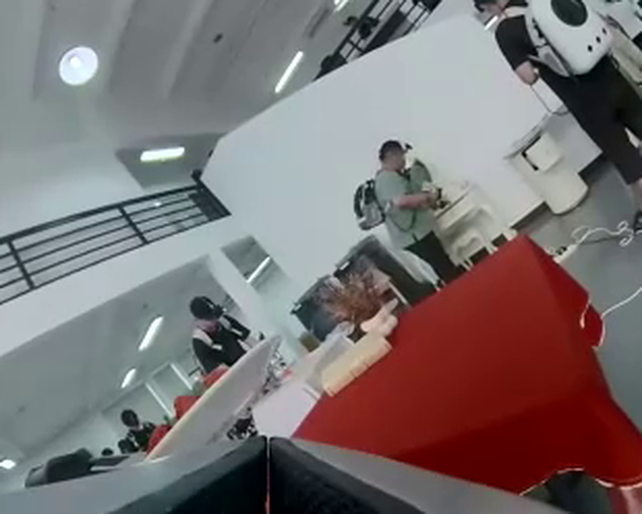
Which sits further from the lens, pixel column 495, row 307 or pixel column 79, row 177?
Pixel column 79, row 177.
Is the distance from the camera to pixel column 44, row 137 greater than the distance to pixel column 7, row 403? Return a boolean.
True
Let me check the distance from pixel column 44, row 137 to pixel column 315, row 125. Use cm.
385 centimeters.
What's the depth to pixel column 110, row 214 in cm?
349 centimeters.
Give me the depth of pixel column 334, row 224. Use cm.
398 centimeters.
How far into the scene is pixel column 315, row 125, counting from the camera in cm?
373 centimeters.
